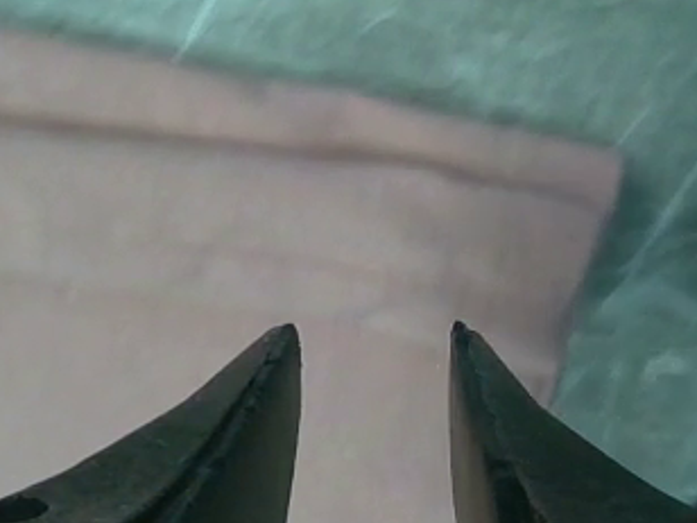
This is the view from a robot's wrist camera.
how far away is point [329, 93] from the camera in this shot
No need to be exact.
21 cm
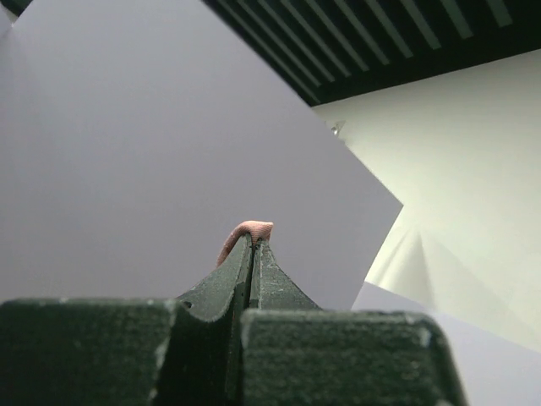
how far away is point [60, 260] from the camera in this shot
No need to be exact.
74 cm
